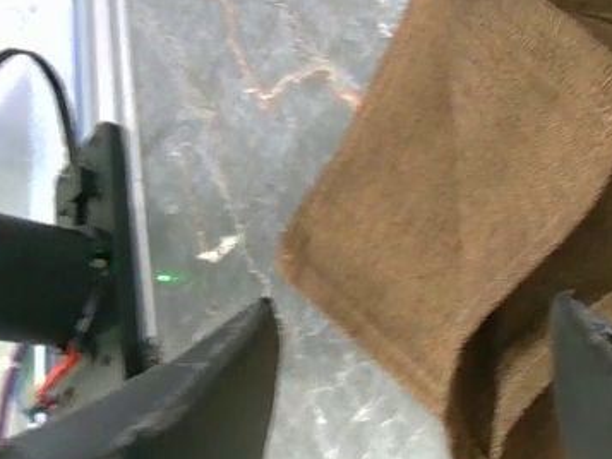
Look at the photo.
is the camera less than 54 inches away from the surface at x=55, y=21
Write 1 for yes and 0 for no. 1
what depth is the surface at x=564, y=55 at Roughly 7.2 inches
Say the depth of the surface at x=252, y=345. Roughly 4.9 inches
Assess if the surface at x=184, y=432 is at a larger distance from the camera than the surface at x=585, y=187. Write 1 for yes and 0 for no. 0
